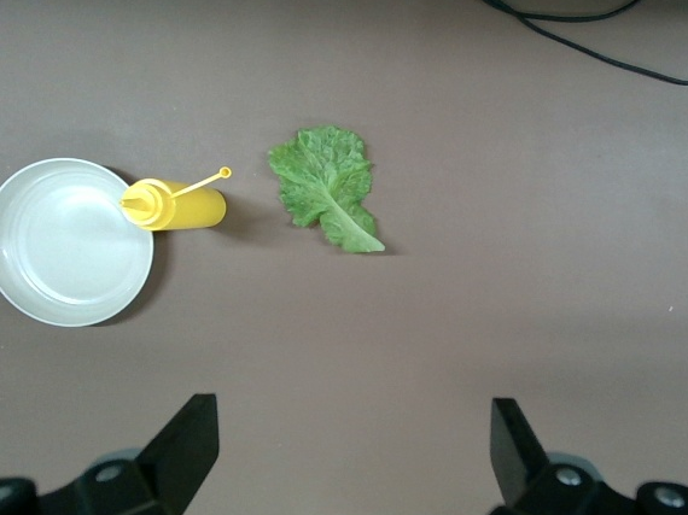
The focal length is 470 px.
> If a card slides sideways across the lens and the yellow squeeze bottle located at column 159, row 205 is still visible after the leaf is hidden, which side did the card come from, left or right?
Right
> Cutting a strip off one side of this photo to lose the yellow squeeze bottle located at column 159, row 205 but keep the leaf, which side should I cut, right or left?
Left
